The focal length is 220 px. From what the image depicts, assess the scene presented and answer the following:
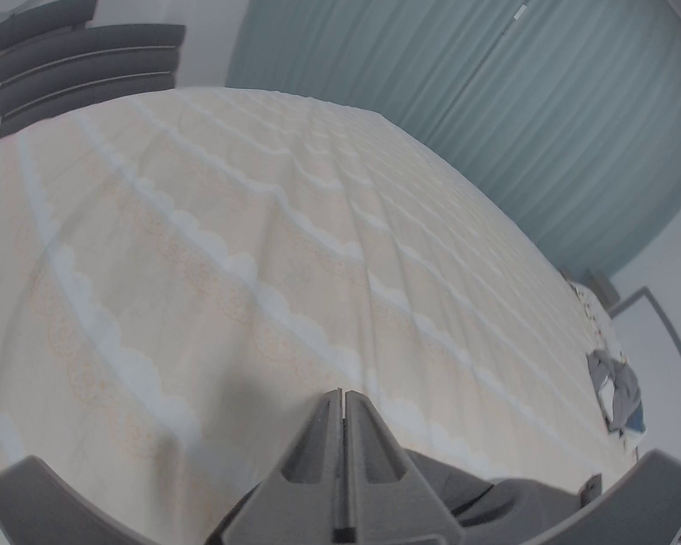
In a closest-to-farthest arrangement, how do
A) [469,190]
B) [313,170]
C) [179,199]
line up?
[179,199] < [313,170] < [469,190]

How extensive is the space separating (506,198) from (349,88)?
1.206 m

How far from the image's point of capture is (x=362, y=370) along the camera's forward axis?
0.412 ft

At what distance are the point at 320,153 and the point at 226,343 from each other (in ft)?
0.929

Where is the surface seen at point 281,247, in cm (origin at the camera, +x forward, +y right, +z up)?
(15.6, -4.2, 1.8)

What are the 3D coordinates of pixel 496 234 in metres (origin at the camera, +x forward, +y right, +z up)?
(0.513, 0.408, 0.103)

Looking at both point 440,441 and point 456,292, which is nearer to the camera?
point 440,441

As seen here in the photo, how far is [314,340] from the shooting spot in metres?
0.125

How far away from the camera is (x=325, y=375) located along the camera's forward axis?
0.377 feet

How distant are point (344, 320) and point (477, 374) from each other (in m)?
0.136

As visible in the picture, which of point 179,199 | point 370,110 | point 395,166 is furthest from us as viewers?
point 370,110

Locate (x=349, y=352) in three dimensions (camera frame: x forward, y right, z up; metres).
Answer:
(0.130, 0.006, -0.048)

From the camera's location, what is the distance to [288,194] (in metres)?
0.198

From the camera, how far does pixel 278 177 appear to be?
0.211 metres

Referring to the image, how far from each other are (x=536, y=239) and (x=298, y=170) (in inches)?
65.56

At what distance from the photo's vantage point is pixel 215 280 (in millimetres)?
118

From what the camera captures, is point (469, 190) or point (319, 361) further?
point (469, 190)

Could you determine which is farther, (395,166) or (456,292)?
(395,166)

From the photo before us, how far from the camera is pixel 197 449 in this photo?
6.7 cm

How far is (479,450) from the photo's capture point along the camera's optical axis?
12.1cm

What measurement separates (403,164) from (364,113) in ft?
1.759

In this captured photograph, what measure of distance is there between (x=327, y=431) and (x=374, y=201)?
9.76 inches

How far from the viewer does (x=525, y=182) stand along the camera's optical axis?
1057 millimetres
